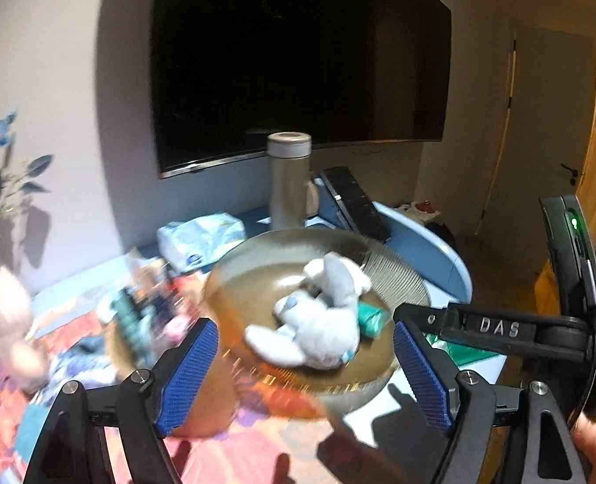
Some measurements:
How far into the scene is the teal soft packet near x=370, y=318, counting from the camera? about 314 mm
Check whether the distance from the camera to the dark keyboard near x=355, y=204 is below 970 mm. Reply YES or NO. YES
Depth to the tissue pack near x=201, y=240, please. about 417 mm
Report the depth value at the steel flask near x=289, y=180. about 437 mm
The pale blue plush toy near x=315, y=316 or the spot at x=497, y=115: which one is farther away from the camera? the spot at x=497, y=115
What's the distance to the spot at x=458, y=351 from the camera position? about 290 mm
